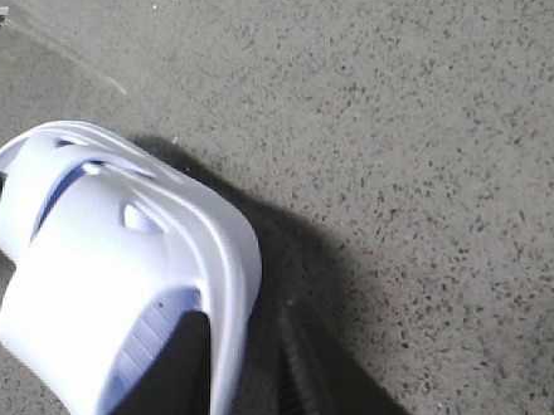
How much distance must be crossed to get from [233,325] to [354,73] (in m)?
0.16

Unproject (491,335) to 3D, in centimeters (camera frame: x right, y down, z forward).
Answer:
(7.6, 4.5, 22.7)

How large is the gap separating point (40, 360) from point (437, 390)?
171 millimetres

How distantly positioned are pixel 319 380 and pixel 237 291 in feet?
0.49

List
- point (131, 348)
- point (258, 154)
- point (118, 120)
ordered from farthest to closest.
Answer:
point (118, 120), point (258, 154), point (131, 348)

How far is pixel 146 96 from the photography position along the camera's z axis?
46.8 centimetres

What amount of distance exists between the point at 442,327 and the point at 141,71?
13.42 inches

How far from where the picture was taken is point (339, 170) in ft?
1.00

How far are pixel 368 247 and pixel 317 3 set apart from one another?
0.17 metres

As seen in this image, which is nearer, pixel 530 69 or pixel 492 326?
pixel 492 326

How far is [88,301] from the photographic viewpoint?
262mm

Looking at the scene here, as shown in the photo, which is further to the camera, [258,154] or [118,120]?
[118,120]

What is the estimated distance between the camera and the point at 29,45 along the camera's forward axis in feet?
2.32

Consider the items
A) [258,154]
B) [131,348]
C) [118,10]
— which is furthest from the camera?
[118,10]

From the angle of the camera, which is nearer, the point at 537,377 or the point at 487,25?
the point at 537,377

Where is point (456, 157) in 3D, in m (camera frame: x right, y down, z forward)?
(0.075, -0.021, 0.264)

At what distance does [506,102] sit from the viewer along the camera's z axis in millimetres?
258

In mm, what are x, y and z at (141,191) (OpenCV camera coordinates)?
(-63, -7, 283)

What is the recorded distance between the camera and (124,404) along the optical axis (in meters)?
0.08

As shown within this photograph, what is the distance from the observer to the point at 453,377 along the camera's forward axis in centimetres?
23.0

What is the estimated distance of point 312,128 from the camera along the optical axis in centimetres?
32.9

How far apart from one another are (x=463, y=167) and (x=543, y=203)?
37mm

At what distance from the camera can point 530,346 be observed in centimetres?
21.7
